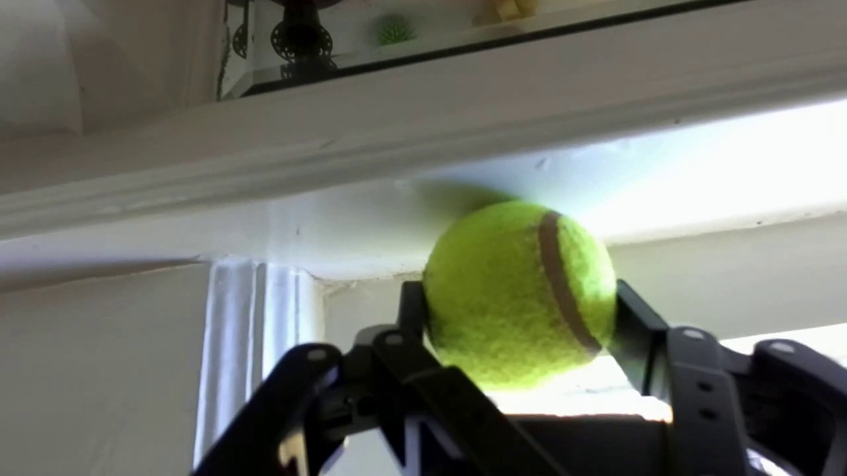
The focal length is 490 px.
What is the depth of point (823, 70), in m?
0.145
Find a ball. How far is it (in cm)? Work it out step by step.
Position in the image: (509, 297)
Opposite edges: (427, 304), (618, 285)
Size in pixels = sqrt((618 - 427)^2 + (304 - 285)^2) = 192 px
Physical size ≈ 5.8 cm
Depth = focal length * physical size / size in pixels = 490 * 5.8 / 192 = 14.8 cm
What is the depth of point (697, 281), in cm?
21.1
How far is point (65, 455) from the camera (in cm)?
16.4
